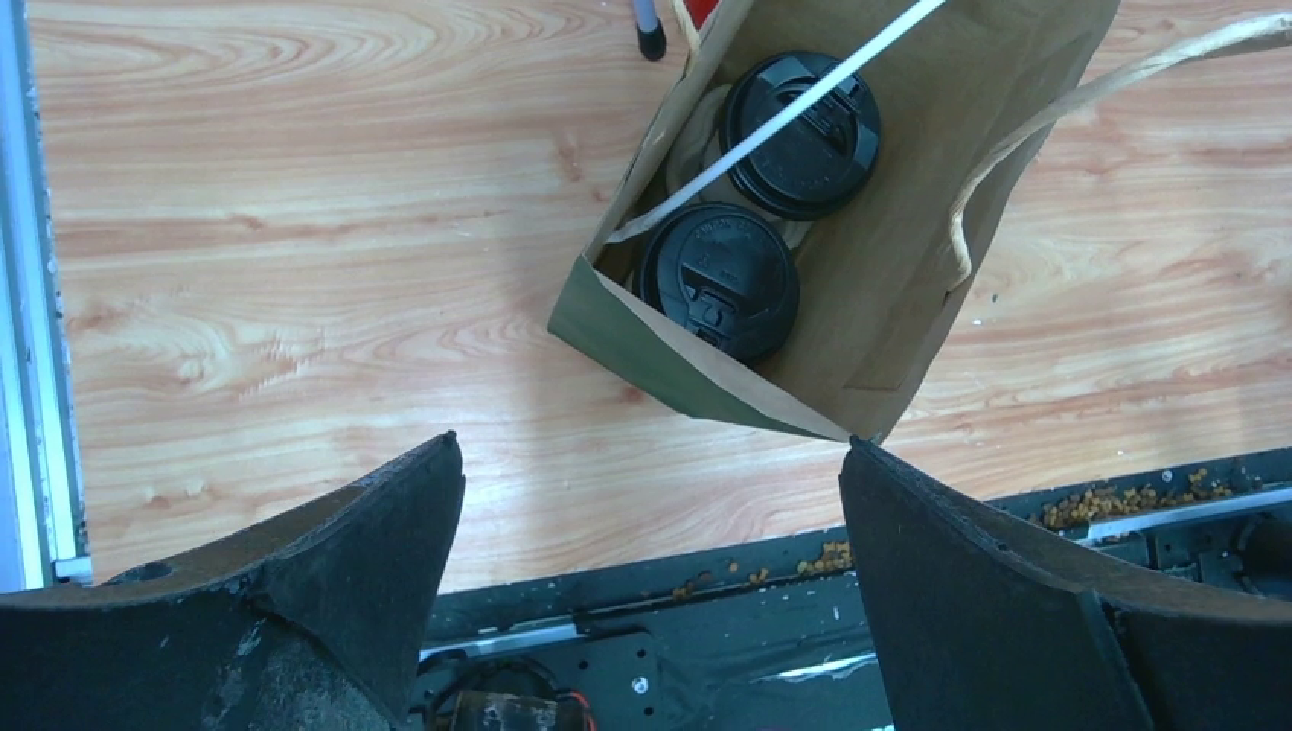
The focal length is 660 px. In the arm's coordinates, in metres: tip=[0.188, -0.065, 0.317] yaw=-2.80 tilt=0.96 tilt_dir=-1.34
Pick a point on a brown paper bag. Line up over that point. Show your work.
Brown paper bag: pixel (984, 64)
Spot straight below the gripper: (582, 425)
Offset right in the picture ≈ 0.167 m
Offset up in the picture ≈ 0.167 m
Picture right, in the arm's axes = (cos(yaw), sin(yaw)) = (cos(-2.80), sin(-2.80)) = (-0.942, -0.335)
Picture up, in the arm's axes = (-sin(yaw), cos(yaw)) = (0.335, -0.942)
Move = offset right · picture right + offset up · picture up = 0.167 · (-0.942, -0.335) + 0.167 · (0.335, -0.942) = (-0.101, -0.213) m
Goal = tip + move = (0.188, -0.065) + (-0.101, -0.213) = (0.087, -0.278) m
Length of the move = √((-0.101)² + (-0.213)²) = 0.236 m
Lined up before moving (within 0.02 m)? 0.236 ≥ 0.02, so no
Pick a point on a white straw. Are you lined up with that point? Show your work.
White straw: pixel (863, 57)
Spot straight below the gripper: (582, 425)
Offset right in the picture ≈ 0.102 m
Offset up in the picture ≈ 0.157 m
Picture right, in the arm's axes = (cos(yaw), sin(yaw)) = (cos(-2.80), sin(-2.80)) = (-0.942, -0.335)
Picture up, in the arm's axes = (-sin(yaw), cos(yaw)) = (0.335, -0.942)
Move = offset right · picture right + offset up · picture up = 0.102 · (-0.942, -0.335) + 0.157 · (0.335, -0.942) = (-0.043, -0.182) m
Goal = tip + move = (0.188, -0.065) + (-0.043, -0.182) = (0.145, -0.247) m
Length of the move = √((-0.043)² + (-0.182)²) = 0.187 m
Lined up (within 0.02 m)? 0.187 ≥ 0.02, so no
